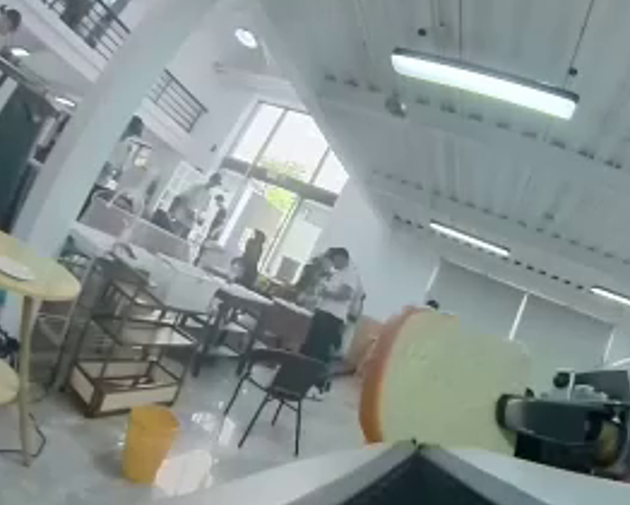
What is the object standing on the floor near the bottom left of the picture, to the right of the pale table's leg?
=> It is a yellow-orange bin.
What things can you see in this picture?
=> I can see a slice of bread, a dark chair, a bin, a metal rack, tables, several people, large windows and ceiling lights.
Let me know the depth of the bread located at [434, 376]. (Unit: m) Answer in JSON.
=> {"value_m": 0.22}
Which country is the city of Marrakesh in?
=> Marrakesh is in Morocco.
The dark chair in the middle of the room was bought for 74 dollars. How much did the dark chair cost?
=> The dark chair cost 74 dollars.
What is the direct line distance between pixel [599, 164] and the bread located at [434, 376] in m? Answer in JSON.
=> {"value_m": 2.96}
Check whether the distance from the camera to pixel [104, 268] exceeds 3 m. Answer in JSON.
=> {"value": false}
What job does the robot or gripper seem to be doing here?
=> It seems to be handling a slice of bread, which is right in front of the camera.
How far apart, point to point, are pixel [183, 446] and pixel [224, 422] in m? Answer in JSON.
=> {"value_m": 0.50}
